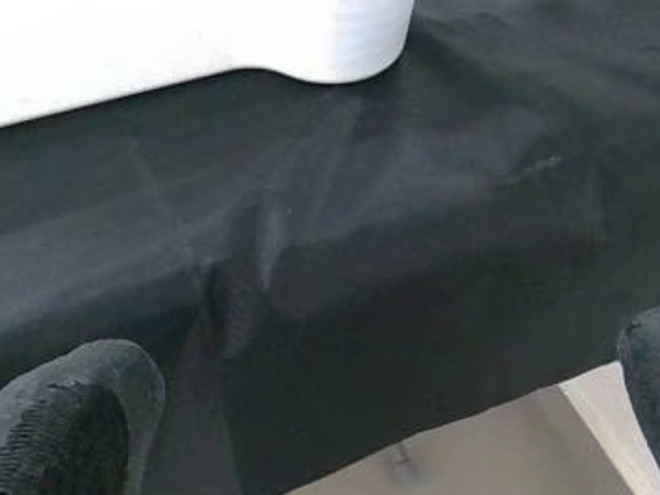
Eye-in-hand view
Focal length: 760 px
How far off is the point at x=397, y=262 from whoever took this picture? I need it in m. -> Maybe 0.224 meters.
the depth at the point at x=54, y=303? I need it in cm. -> That's 19.8 centimeters.
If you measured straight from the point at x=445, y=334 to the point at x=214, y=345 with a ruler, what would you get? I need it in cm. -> Approximately 7.8 centimeters.
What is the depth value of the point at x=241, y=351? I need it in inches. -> Depth: 8.5 inches.
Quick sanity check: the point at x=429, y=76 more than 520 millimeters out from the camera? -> no
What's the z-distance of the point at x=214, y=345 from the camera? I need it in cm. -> About 21.3 centimeters from the camera.
